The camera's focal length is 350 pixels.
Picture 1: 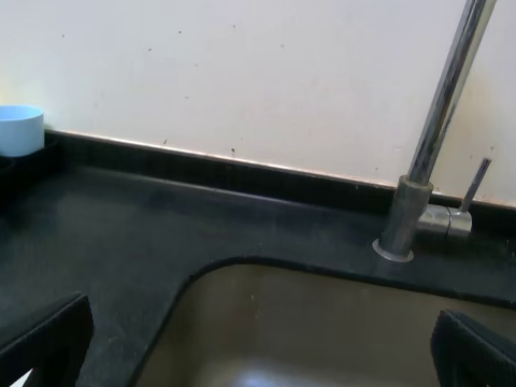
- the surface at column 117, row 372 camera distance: 24.1 centimeters
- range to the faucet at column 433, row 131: 36.0 centimeters
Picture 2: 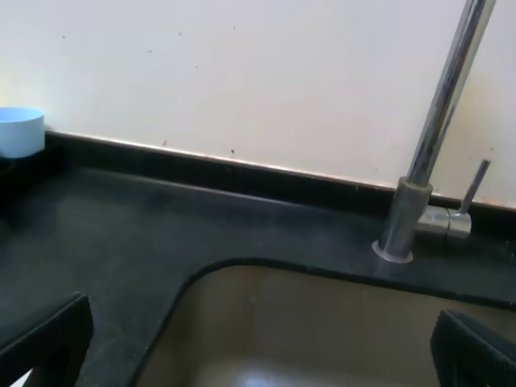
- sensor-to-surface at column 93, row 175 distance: 50.8 centimeters
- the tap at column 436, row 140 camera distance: 36.3 centimeters
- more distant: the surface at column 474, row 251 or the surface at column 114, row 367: The surface at column 474, row 251
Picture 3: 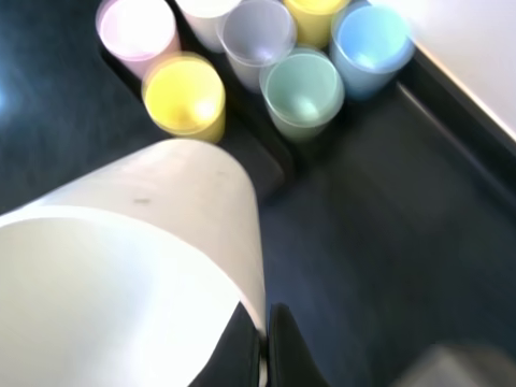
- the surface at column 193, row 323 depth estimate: 11.7 centimeters
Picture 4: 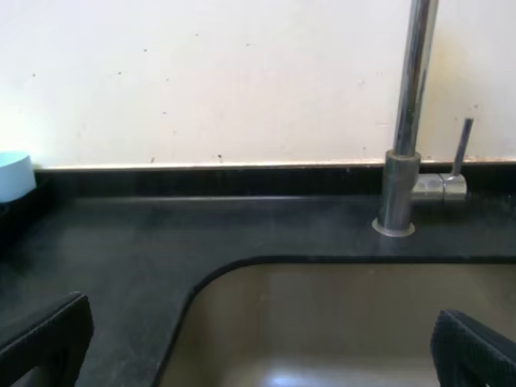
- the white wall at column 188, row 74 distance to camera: 46.5 centimeters
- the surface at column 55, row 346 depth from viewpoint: 8.0 centimeters
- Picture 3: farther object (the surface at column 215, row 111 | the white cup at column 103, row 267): The surface at column 215, row 111
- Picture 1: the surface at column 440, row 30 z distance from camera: 41.9 centimeters
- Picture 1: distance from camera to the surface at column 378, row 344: 40.2 centimeters
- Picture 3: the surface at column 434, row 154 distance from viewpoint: 40.8 centimeters
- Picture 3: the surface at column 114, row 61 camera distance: 43.5 centimeters
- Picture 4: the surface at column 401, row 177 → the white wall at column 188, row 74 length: 29.6 centimeters
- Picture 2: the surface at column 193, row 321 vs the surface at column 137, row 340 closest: The surface at column 137, row 340
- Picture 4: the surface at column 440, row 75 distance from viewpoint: 44.9 centimeters
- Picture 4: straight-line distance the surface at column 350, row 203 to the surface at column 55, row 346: 43.4 centimeters
